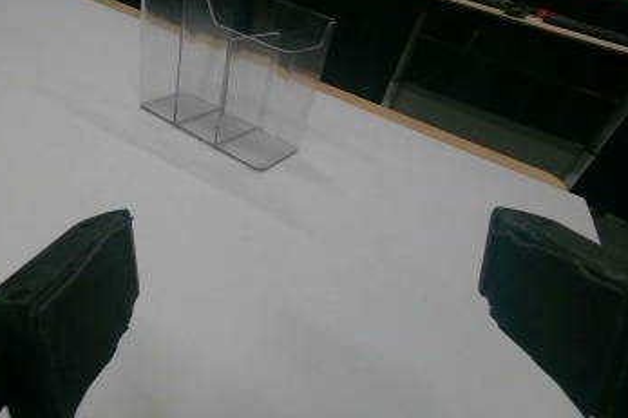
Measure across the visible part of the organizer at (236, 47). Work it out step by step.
Real size ≈ 13.4 cm
Edges: (141, 47), (312, 96)
Size in the image = √((312 - 141)² + (96 - 47)²) = 178 px
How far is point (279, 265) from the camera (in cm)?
21.3
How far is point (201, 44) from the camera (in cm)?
26.2
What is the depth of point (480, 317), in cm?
21.6
